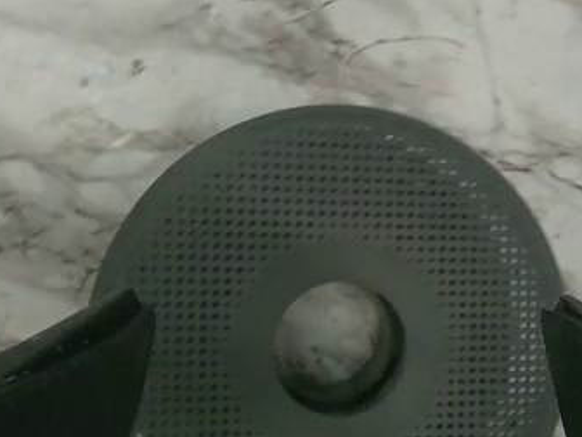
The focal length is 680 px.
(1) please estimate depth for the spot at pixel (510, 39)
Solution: Roughly 35.4 cm.
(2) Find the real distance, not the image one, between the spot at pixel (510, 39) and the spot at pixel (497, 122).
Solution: Roughly 4.6 cm.
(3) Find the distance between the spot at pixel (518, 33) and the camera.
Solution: 35.5 cm from the camera.
